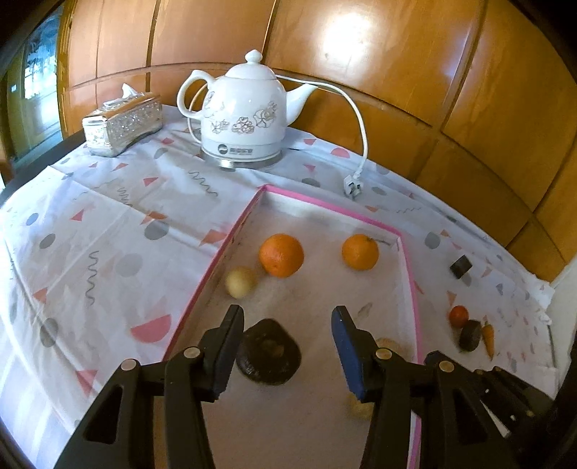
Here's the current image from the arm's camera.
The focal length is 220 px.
Between the white kettle and the pink-rimmed tray, the one more in the foreground is the pink-rimmed tray.
In this photo, of the dark brown fruit at 268,351 and the silver tissue box, the more distant one is the silver tissue box.
The camera depth at the pale yellow-green fruit at 239,281 is one hundred seventy-one millimetres.
